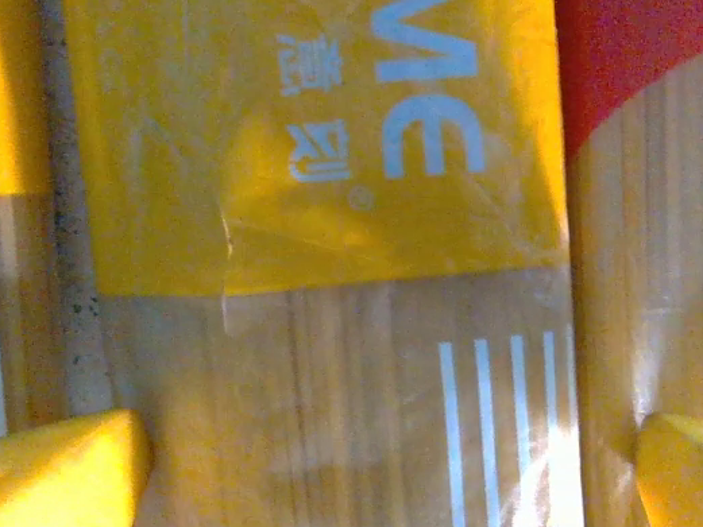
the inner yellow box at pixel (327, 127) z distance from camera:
8 centimeters
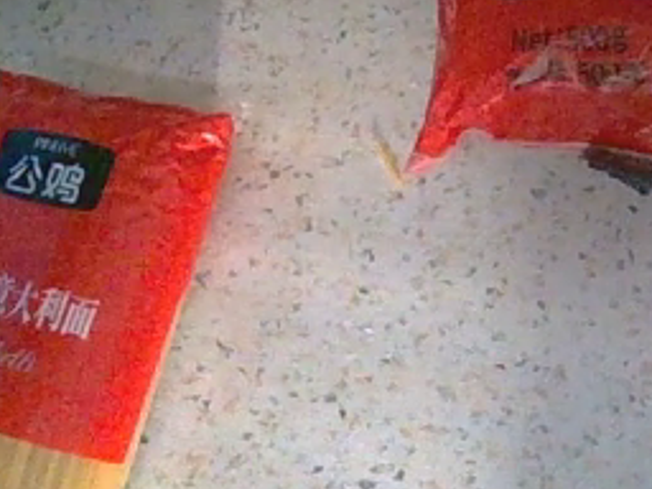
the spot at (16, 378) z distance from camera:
29 centimeters
